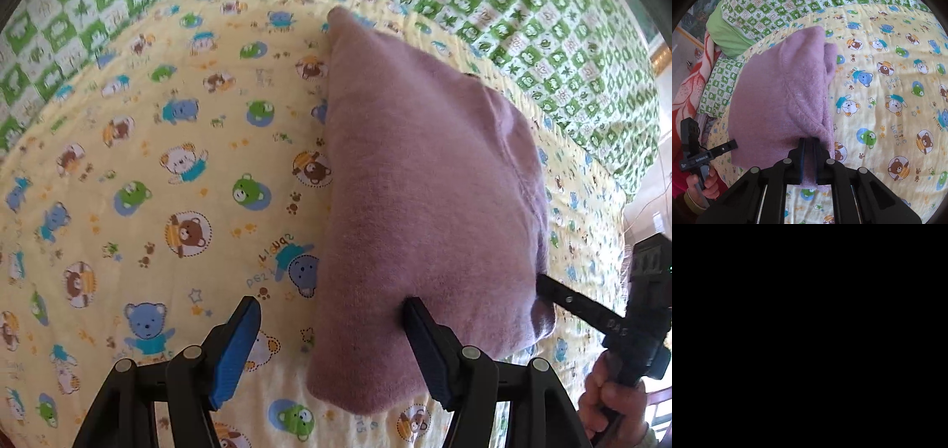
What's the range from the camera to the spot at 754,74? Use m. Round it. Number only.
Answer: 0.18
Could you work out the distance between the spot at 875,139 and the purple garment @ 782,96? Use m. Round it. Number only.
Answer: 0.13
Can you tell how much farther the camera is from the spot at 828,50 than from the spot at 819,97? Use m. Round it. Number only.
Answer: 0.04
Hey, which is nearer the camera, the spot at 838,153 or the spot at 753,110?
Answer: spot at 838,153
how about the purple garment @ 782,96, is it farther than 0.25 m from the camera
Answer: no
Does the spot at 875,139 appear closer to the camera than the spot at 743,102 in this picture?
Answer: yes
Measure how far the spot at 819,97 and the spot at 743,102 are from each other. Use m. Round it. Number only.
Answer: 0.14
